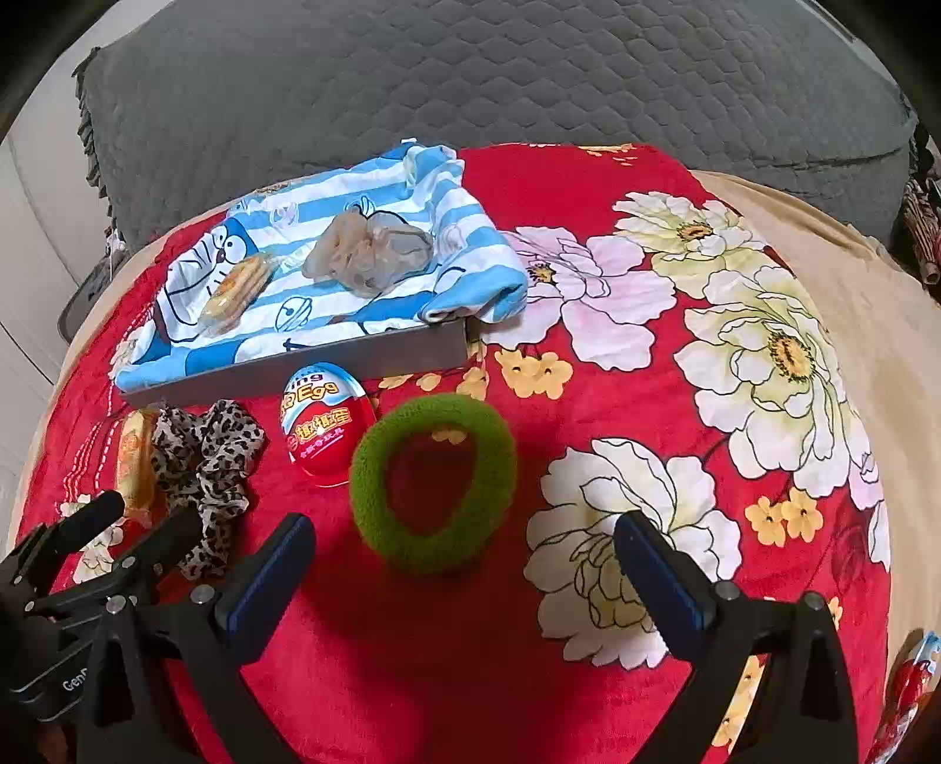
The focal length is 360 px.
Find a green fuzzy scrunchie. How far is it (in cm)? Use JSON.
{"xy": [478, 513], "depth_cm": 14.0}
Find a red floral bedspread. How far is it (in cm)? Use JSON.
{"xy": [664, 375], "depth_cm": 18.1}
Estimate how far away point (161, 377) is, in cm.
19.2
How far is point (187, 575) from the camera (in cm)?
13.9
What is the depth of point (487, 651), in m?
0.126
